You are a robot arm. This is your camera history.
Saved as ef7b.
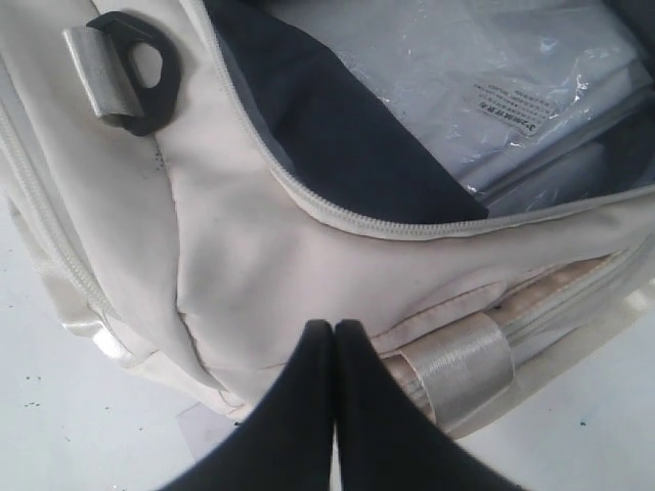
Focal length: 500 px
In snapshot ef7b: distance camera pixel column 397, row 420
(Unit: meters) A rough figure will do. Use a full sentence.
Along the camera's viewing axis, pixel column 397, row 420 is 0.08 m out.
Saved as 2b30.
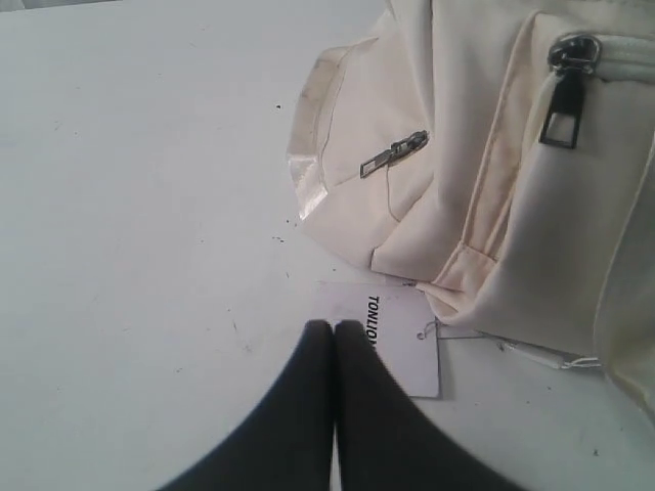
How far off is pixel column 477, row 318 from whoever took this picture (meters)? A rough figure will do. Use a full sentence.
Looking through the camera, pixel column 477, row 318 is about 0.20 m away.
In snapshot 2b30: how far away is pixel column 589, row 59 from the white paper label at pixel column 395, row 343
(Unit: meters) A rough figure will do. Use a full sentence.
The actual distance between the white paper label at pixel column 395, row 343 and pixel column 589, row 59 is close to 0.15 m.
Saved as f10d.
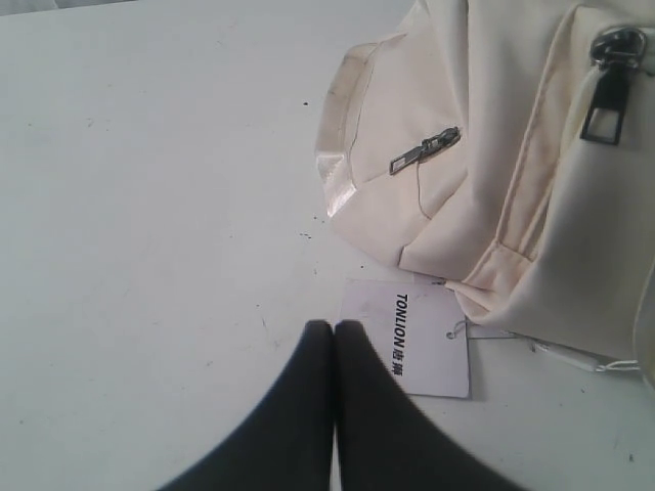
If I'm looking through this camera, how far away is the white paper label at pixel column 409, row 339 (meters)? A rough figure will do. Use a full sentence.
Looking through the camera, the white paper label at pixel column 409, row 339 is about 0.24 m away.
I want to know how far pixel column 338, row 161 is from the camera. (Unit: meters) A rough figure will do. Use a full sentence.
The camera is separated from pixel column 338, row 161 by 0.29 m.
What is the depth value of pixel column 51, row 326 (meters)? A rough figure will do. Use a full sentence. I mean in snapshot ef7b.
Pixel column 51, row 326 lies at roughly 0.33 m from the camera.
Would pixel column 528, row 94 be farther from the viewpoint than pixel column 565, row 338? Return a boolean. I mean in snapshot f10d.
false
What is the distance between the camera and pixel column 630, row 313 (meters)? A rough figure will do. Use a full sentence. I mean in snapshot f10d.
The camera is separated from pixel column 630, row 313 by 0.17 m.
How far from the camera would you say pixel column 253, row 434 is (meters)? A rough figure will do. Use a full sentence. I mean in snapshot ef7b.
Pixel column 253, row 434 has a depth from the camera of 0.07 m.
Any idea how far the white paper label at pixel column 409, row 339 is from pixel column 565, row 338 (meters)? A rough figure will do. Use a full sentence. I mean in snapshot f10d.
The 3D distance between the white paper label at pixel column 409, row 339 and pixel column 565, row 338 comes to 0.07 m.
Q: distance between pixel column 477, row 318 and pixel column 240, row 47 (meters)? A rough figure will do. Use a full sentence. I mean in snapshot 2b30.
The straight-line distance between pixel column 477, row 318 and pixel column 240, row 47 is 0.40 m.
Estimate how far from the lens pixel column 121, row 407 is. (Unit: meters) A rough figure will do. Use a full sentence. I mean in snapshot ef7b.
Along the camera's viewing axis, pixel column 121, row 407 is 0.32 m out.
